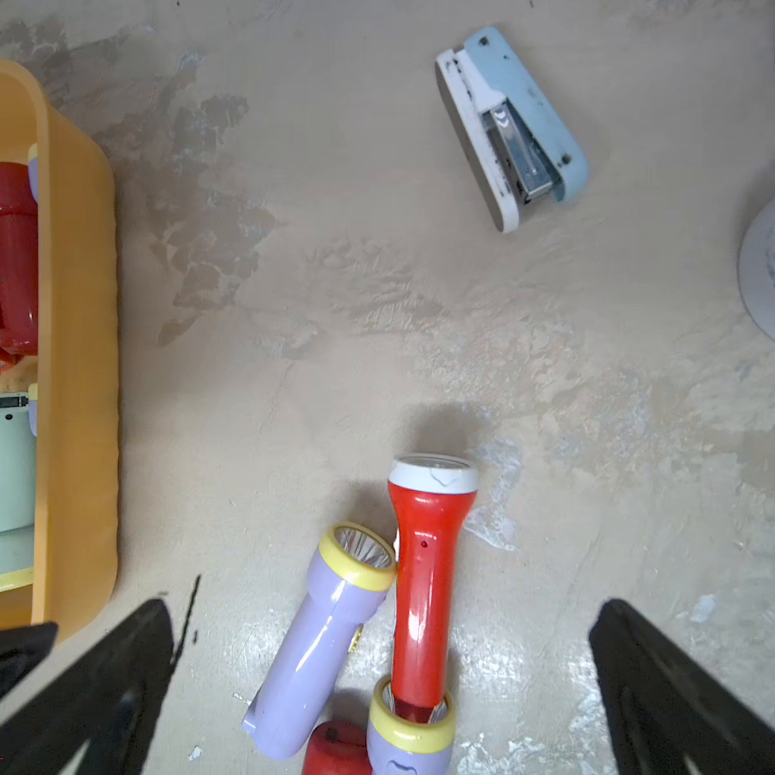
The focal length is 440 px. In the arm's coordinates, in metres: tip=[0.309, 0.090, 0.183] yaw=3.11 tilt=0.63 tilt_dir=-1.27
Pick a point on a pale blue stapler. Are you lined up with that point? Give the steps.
Pale blue stapler: at (523, 152)
Spot straight below the gripper: (444, 526)
Offset right in the picture ≈ 0.043 m
Offset up in the picture ≈ 0.188 m
Picture right, in the arm's axes = (cos(yaw), sin(yaw)) = (cos(3.11), sin(3.11)) = (-1.000, 0.032)
Picture up, in the arm's axes = (-sin(yaw), cos(yaw)) = (-0.032, -1.000)
Move = offset right * picture right + offset up * picture up = 0.043 * (-1.000, 0.032) + 0.188 * (-0.032, -1.000) = (-0.049, -0.187) m
New position = tip + move = (0.309, 0.090) + (-0.049, -0.187) = (0.260, -0.097) m
Length of the move = sqrt((-0.049)^2 + (-0.187)^2) = 0.193 m
Lined up (within 0.02 m)? 0.193 >= 0.02, so no
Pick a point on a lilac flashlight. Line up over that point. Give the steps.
Lilac flashlight: at (351, 574)
Spot straight below the gripper: (444, 526)
Offset right in the picture ≈ -0.049 m
Offset up in the picture ≈ -0.026 m
Picture right, in the arm's axes = (cos(yaw), sin(yaw)) = (cos(3.11), sin(3.11)) = (-1.000, 0.032)
Picture up, in the arm's axes = (-sin(yaw), cos(yaw)) = (-0.032, -1.000)
Move = offset right * picture right + offset up * picture up = -0.049 * (-1.000, 0.032) + (-0.026) * (-0.032, -1.000) = (0.050, 0.024) m
New position = tip + move = (0.309, 0.090) + (0.050, 0.024) = (0.359, 0.114) m
Length of the move = sqrt(0.050^2 + 0.024^2) = 0.055 m
Lined up before moving (within 0.02 m)? 0.055 >= 0.02, so no
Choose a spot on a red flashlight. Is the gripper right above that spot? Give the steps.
Red flashlight: at (6, 200)
Spot straight below the gripper: (444, 526)
Offset right in the picture ≈ -0.295 m
Offset up in the picture ≈ 0.188 m
Picture right, in the arm's axes = (cos(yaw), sin(yaw)) = (cos(3.11), sin(3.11)) = (-1.000, 0.032)
Picture up, in the arm's axes = (-sin(yaw), cos(yaw)) = (-0.032, -1.000)
Move = offset right * picture right + offset up * picture up = -0.295 * (-1.000, 0.032) + 0.188 * (-0.032, -1.000) = (0.289, -0.197) m
New position = tip + move = (0.309, 0.090) + (0.289, -0.197) = (0.598, -0.107) m
Length of the move = sqrt(0.289^2 + (-0.197)^2) = 0.350 m
Lined up (within 0.02 m)? 0.350 >= 0.02, so no
